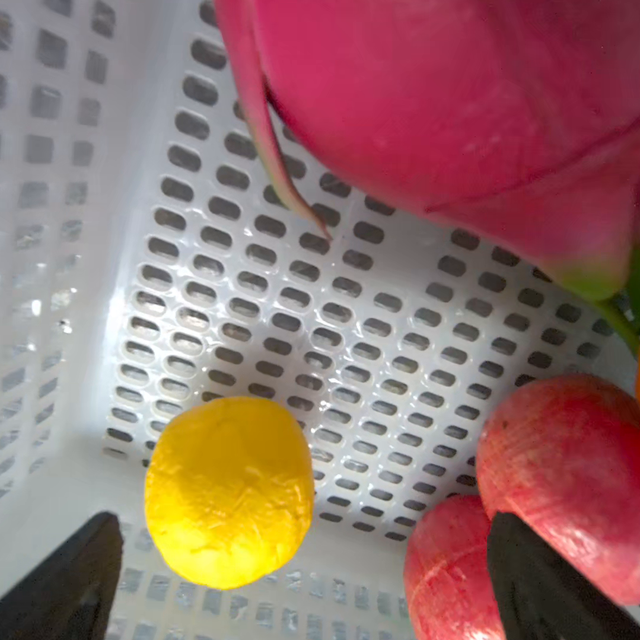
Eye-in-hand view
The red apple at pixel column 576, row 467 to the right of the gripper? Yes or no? Yes.
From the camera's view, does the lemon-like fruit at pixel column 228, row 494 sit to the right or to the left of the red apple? Left.
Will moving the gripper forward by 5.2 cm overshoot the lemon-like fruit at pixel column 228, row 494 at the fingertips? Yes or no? Yes.
